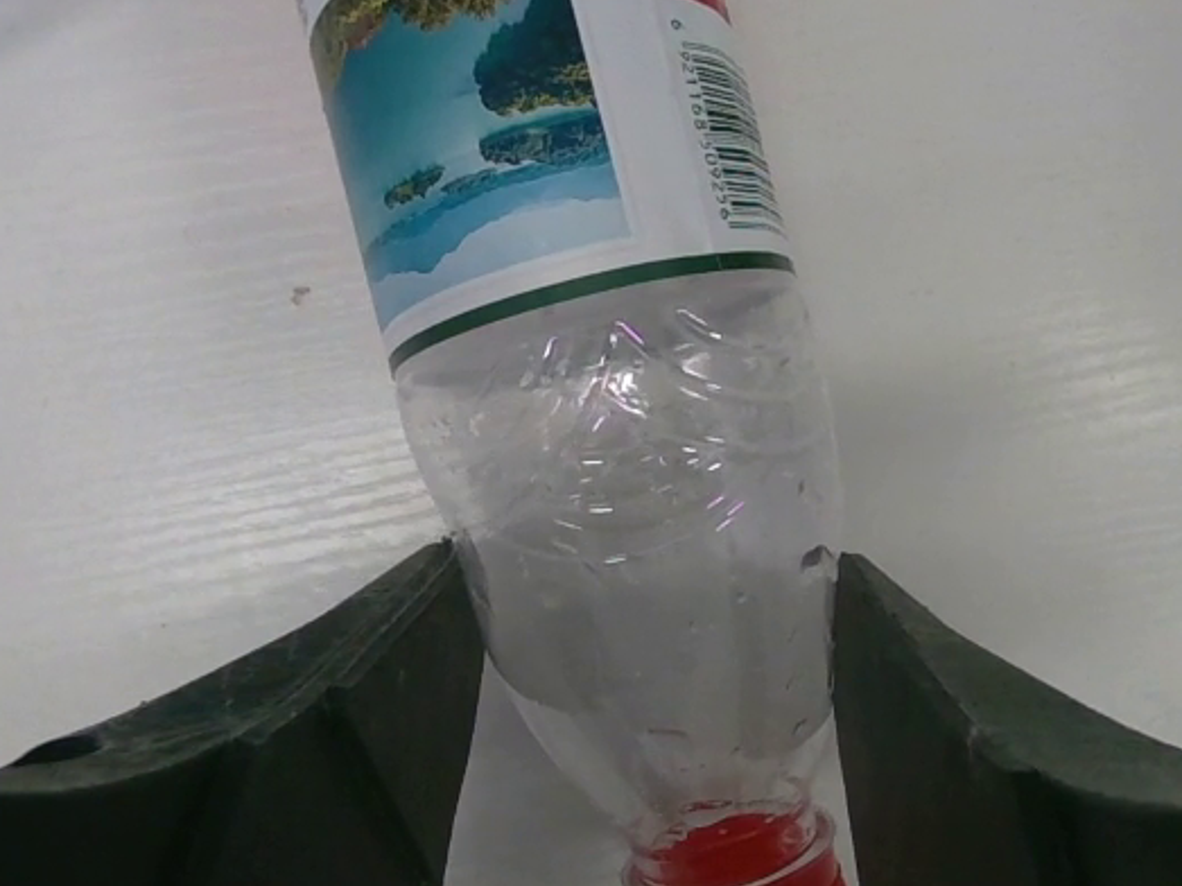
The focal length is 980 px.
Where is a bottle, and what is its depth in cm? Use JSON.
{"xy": [568, 222], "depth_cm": 12.4}
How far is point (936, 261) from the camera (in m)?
0.19
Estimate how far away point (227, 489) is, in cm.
17.2
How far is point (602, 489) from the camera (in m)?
0.13
